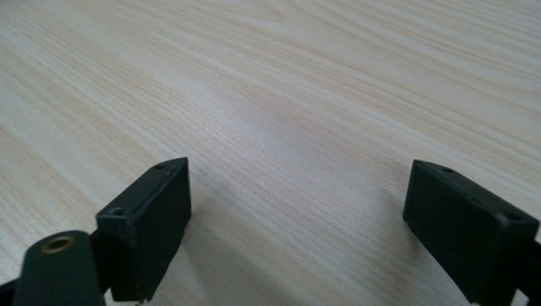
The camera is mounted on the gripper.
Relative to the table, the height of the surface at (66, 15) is 0.0 cm.
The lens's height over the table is 10.3 cm.
